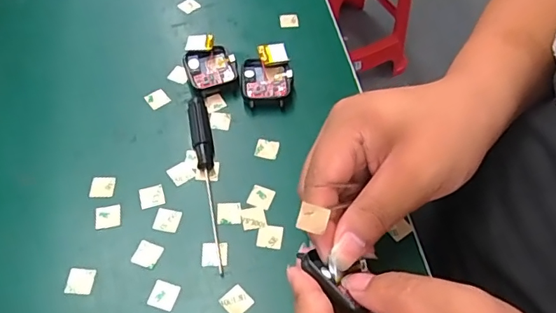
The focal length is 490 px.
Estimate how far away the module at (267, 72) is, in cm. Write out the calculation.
Edge pixels: (281, 42), (281, 109)
Real size across the view ~ 5.2 cm
Apparent size = 109 - 42 = 67 px
Distance from the camera = focal length * real size / apparent size = 490 * 5.2 / 67 = 38.0 cm
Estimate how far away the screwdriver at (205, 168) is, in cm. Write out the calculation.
Edge pixels: (192, 97), (223, 274)
Real size across the view ~ 12.1 cm
Apparent size = sqrt((223 - 192)**2 + (274 - 97)**2) = 180 px
Distance from the camera = focal length * real size / apparent size = 490 * 12.1 / 180 = 32.9 cm
